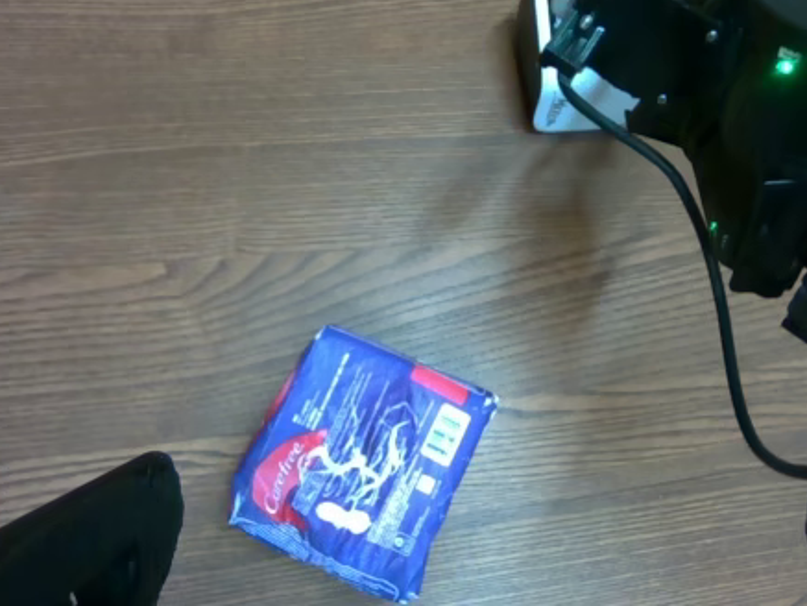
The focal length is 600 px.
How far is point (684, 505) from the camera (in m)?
0.429
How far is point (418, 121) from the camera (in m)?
0.484
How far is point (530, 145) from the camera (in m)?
0.495
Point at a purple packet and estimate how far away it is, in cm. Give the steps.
Pixel: (353, 468)
Edges: (314, 563), (403, 356)
Apparent size = √((403 − 314)² + (563 − 356)²) = 225 px
True size ≈ 12.4 cm
Depth = focal length × true size / apparent size = 600 × 12.4 / 225 = 33.1 cm
